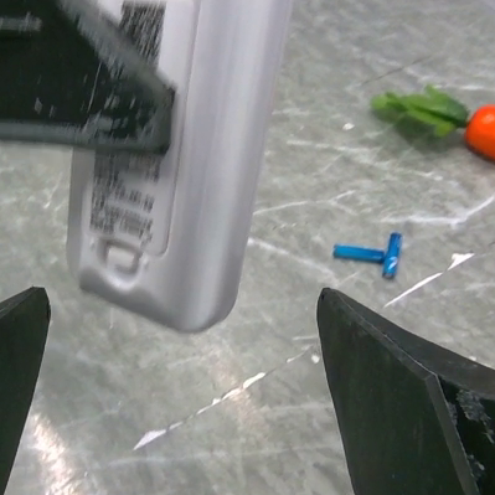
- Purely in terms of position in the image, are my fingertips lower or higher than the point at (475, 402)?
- Higher
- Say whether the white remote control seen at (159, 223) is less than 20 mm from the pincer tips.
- Nope
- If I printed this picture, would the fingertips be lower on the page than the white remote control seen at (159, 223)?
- Yep
